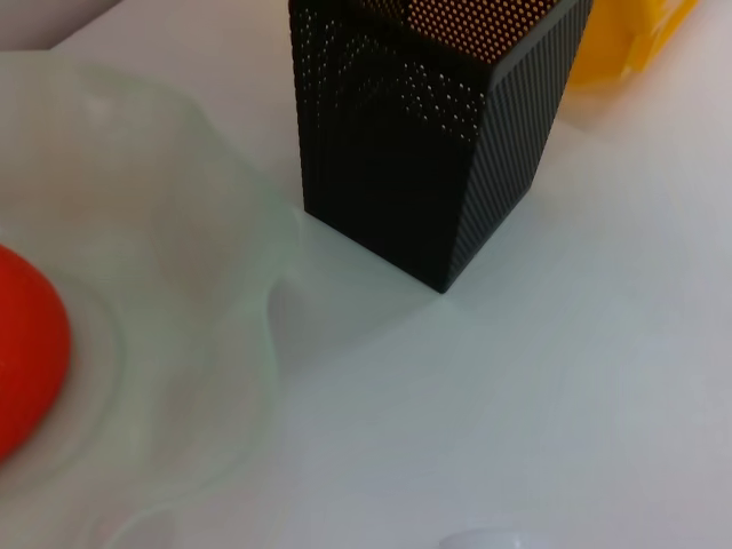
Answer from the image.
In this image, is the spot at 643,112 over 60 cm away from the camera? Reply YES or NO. NO
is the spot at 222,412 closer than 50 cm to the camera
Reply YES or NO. YES
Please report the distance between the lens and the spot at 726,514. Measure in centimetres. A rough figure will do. 23
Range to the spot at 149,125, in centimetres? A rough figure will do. 26
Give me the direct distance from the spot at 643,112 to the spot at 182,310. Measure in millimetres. 229
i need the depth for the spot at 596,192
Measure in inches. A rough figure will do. 12
